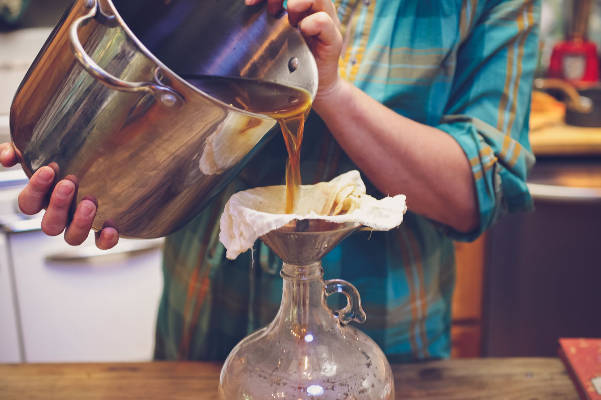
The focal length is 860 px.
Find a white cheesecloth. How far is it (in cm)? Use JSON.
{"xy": [307, 204], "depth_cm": 87.5}
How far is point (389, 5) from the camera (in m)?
1.082
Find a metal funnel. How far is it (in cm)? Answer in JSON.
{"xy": [306, 240], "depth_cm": 79.1}
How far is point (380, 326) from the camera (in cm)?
115.2
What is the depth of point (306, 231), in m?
0.776
